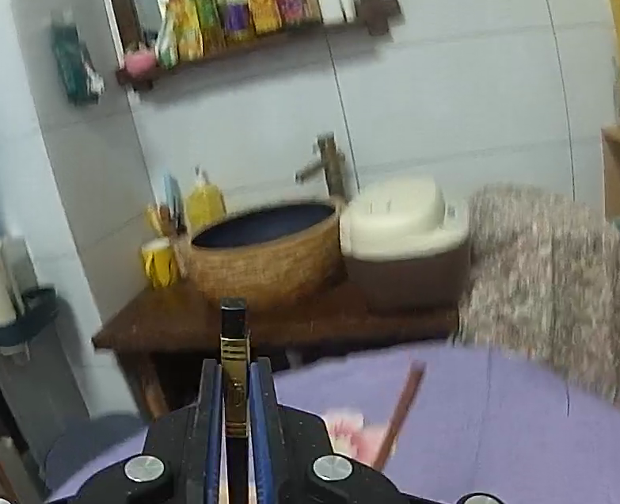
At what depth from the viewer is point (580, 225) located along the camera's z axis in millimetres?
785

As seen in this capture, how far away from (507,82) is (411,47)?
0.258 metres

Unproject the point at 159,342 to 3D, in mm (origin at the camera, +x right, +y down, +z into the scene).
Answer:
(-314, 193, 983)

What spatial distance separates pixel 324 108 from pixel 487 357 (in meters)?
0.793

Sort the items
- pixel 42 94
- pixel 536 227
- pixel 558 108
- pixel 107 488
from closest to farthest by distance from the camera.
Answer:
pixel 107 488, pixel 536 227, pixel 42 94, pixel 558 108

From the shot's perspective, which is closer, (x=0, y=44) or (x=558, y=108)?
(x=0, y=44)

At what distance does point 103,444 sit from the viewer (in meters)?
1.017

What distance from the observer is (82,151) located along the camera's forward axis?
1.064 m

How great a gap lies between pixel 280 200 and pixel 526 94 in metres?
0.718

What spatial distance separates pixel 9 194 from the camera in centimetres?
98.9

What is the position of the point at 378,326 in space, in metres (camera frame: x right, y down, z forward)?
(0.123, 0.131, 0.862)

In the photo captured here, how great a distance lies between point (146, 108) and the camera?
4.204ft

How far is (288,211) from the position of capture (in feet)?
3.927

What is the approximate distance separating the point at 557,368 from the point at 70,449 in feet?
3.548

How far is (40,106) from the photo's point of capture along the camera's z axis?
0.925 metres

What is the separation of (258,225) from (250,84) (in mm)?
372

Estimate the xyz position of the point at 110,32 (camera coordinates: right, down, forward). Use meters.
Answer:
(-0.551, -0.635, 1.208)

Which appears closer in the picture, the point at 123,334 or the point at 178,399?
the point at 123,334

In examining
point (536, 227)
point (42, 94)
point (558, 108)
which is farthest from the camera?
point (558, 108)

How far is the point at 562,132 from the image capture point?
112.2cm

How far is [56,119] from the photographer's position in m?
0.972

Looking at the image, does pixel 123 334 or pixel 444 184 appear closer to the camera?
pixel 123 334

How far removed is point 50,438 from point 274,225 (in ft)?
2.580
